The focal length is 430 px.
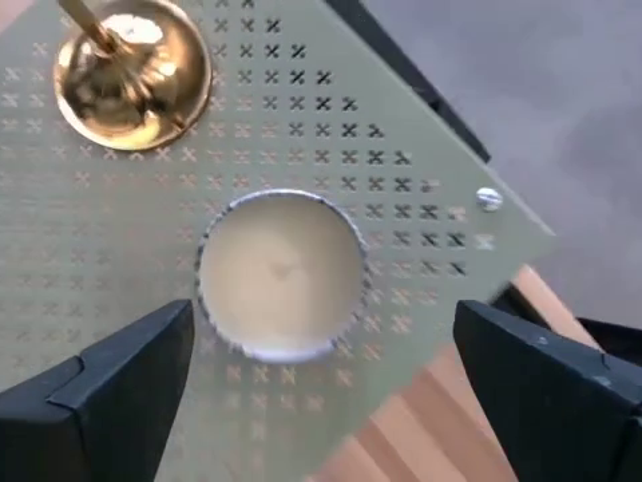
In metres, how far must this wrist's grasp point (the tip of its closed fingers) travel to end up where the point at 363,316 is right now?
0.07

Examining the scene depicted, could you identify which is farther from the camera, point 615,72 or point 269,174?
point 615,72

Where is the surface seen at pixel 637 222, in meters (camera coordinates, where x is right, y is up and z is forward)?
(0.841, 0.048, 1.201)

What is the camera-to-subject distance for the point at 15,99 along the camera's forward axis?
0.18 metres

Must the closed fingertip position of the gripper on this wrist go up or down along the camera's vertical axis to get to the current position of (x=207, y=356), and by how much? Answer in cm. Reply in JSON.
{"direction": "down", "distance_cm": 2.9}

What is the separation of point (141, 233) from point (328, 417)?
0.360 feet

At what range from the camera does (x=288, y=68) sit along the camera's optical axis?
0.19 metres

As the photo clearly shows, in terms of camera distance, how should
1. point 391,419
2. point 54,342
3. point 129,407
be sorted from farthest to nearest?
point 391,419, point 54,342, point 129,407

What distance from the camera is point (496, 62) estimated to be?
1.22m

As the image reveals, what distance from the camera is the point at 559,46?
1.23 metres

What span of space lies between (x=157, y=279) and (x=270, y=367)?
0.06 metres

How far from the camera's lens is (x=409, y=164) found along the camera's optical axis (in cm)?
18.7

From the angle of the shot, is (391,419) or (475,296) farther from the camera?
(391,419)

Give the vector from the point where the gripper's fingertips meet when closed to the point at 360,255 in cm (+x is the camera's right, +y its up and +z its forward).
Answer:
(1.0, 1.4, 4.4)

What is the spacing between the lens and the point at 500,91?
1212 mm

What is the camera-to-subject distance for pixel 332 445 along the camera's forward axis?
0.18 m

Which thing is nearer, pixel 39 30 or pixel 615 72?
pixel 39 30

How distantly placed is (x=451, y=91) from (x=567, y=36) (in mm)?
356

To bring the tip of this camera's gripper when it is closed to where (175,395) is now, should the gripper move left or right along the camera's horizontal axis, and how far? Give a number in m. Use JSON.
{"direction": "left", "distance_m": 0.035}

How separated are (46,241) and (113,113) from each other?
0.205ft

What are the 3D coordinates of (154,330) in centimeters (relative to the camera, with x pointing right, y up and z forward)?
(-3.3, -1.7, 8.2)

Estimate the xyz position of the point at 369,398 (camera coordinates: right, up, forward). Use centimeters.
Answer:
(2.0, -6.4, 17.9)

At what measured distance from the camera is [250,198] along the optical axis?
0.495 ft

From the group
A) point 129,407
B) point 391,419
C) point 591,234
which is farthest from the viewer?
point 591,234

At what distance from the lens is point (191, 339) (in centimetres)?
10.4

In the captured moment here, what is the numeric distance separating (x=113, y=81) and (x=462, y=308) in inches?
5.96
